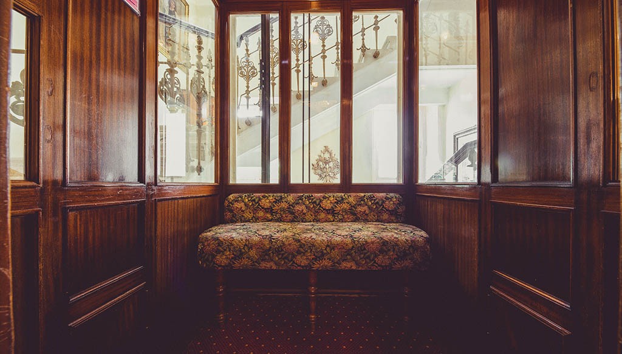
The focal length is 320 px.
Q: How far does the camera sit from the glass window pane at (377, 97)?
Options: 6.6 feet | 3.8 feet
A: 6.6 feet
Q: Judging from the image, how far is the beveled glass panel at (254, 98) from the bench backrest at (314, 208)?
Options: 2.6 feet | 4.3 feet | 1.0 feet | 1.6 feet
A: 2.6 feet
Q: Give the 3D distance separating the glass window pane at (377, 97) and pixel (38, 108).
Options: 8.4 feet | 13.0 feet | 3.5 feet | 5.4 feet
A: 5.4 feet
